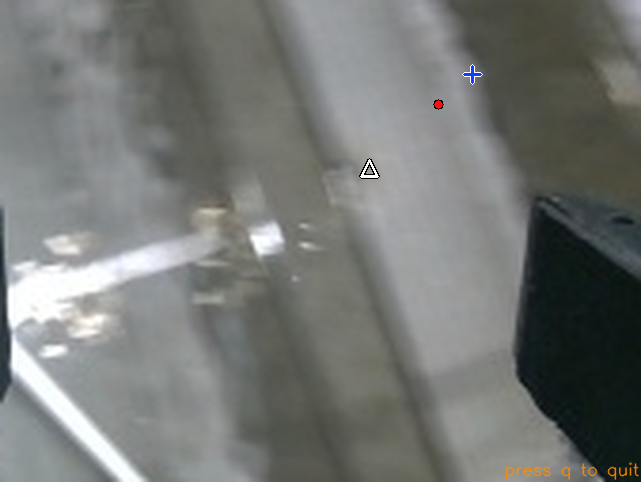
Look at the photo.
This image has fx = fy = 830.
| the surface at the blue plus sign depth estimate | 365 mm |
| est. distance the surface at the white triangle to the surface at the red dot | 61 mm |
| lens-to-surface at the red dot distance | 368 mm |
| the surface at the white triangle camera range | 326 mm |
